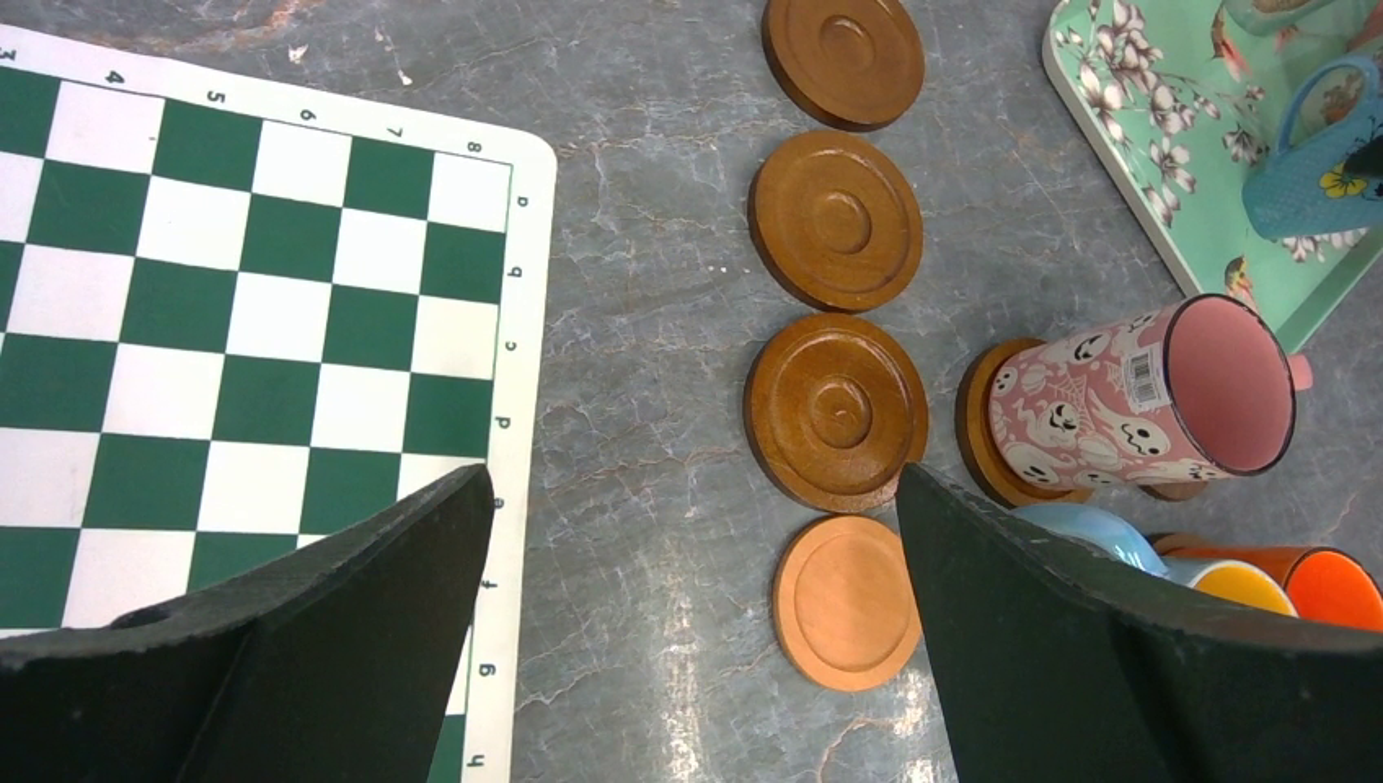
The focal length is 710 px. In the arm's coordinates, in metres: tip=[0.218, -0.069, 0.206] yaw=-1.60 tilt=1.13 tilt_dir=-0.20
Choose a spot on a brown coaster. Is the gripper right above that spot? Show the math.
Brown coaster: pixel (832, 203)
Where the gripper would land: (561, 520)
Error right in the image ≈ 0.149 m
Error up in the image ≈ 0.182 m
Image right, in the arm's axes = (cos(yaw), sin(yaw)) = (cos(-1.60), sin(-1.60)) = (-0.029, -1.000)
Image up, in the arm's axes = (-sin(yaw), cos(yaw)) = (1.000, -0.029)
Move = error right · image right + error up · image up = 0.149 · (-0.029, -1.000) + 0.182 · (1.000, -0.029) = (0.178, -0.154) m
New position = tip + move = (0.218, -0.069) + (0.178, -0.154) = (0.396, -0.223) m
Distance to move = √(0.178² + (-0.154)²) = 0.235 m
Lined up (within 0.02 m)? 0.235 ≥ 0.02, so no
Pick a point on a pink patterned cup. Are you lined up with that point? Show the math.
Pink patterned cup: pixel (1150, 400)
Where the gripper would land: (561, 520)
Error right in the image ≈ 0.244 m
Error up in the image ≈ 0.049 m
Image right, in the arm's axes = (cos(yaw), sin(yaw)) = (cos(-1.60), sin(-1.60)) = (-0.029, -1.000)
Image up, in the arm's axes = (-sin(yaw), cos(yaw)) = (1.000, -0.029)
Move = error right · image right + error up · image up = 0.244 · (-0.029, -1.000) + 0.049 · (1.000, -0.029) = (0.042, -0.245) m
New position = tip + move = (0.218, -0.069) + (0.042, -0.245) = (0.260, -0.314) m
Distance to move = √(0.042² + (-0.245)²) = 0.249 m
Lined up (within 0.02 m)? 0.249 ≥ 0.02, so no
